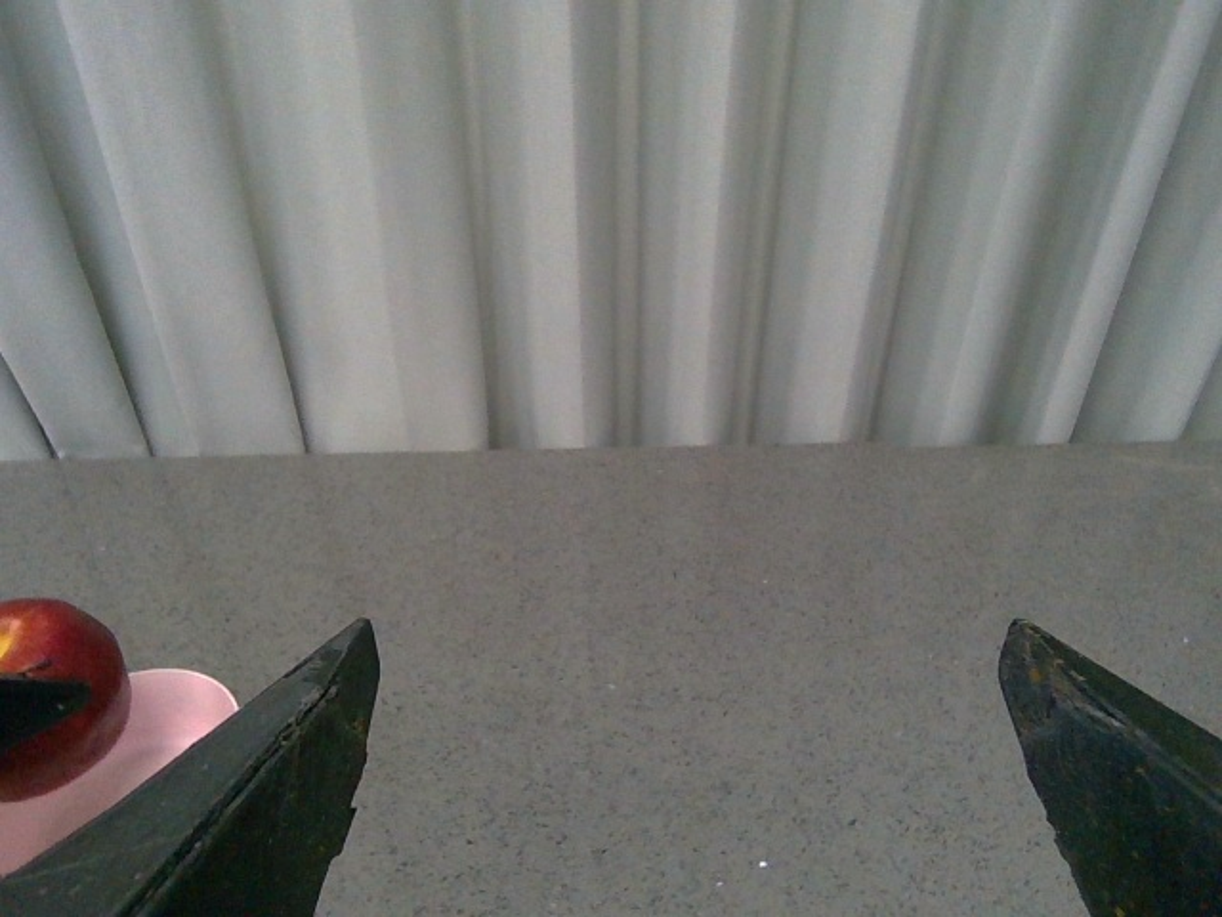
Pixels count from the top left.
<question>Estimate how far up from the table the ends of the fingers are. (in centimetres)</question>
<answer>28.3 centimetres</answer>
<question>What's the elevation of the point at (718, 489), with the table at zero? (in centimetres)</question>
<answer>0.0 centimetres</answer>
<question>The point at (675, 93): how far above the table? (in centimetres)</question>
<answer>30.8 centimetres</answer>
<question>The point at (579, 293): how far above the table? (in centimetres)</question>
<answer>15.3 centimetres</answer>
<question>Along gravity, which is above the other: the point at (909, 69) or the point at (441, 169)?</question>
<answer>The point at (909, 69)</answer>
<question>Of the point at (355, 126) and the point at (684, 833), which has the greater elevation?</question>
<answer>The point at (355, 126)</answer>
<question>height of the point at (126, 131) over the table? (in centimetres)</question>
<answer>28.8 centimetres</answer>
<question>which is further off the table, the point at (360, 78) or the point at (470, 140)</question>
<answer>The point at (360, 78)</answer>
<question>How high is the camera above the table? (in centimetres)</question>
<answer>35.3 centimetres</answer>
